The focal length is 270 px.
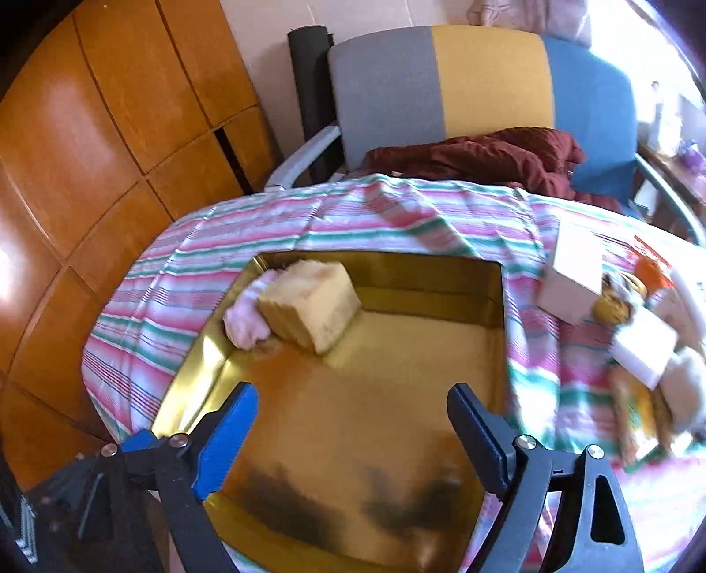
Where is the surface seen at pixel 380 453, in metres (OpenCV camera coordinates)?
(0.022, 0.112, 0.189)

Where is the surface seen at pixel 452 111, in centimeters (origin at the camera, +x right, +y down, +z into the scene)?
(31.8, -62.8, 65.0)

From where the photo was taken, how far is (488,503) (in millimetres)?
141

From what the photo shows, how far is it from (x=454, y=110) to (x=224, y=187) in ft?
3.064

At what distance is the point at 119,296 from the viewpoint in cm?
48.4

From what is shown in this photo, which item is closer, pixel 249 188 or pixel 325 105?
pixel 325 105

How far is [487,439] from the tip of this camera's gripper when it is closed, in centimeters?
7.0

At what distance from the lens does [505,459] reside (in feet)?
0.208

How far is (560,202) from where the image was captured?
12.48 inches

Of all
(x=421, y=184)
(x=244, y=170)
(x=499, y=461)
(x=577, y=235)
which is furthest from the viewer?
(x=244, y=170)

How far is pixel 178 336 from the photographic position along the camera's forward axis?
0.335 metres

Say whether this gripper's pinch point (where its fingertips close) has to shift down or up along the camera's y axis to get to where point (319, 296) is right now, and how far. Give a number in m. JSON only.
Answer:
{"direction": "up", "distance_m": 0.047}

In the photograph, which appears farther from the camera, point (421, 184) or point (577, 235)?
point (421, 184)

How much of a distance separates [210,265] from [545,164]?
2.394ft

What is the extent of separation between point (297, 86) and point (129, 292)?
0.963 metres

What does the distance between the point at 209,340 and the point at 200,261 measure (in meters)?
0.255

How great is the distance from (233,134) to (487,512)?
4.469 ft

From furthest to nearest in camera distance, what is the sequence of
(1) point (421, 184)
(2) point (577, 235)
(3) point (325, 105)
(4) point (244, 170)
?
1. (4) point (244, 170)
2. (3) point (325, 105)
3. (1) point (421, 184)
4. (2) point (577, 235)

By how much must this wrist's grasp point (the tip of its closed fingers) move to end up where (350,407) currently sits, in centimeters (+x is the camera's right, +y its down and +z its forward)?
(-0.3, 4.6, 8.9)

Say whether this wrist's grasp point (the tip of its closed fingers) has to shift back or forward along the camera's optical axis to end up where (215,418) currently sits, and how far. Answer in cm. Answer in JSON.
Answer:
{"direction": "back", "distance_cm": 4.4}

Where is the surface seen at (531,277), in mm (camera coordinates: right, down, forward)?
(190, -34, 241)

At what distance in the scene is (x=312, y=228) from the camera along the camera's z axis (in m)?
0.391

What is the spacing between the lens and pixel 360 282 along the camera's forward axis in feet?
0.947

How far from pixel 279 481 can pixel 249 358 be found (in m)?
0.136

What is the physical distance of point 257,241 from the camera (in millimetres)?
422

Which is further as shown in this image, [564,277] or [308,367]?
[308,367]

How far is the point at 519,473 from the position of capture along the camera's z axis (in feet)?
0.190
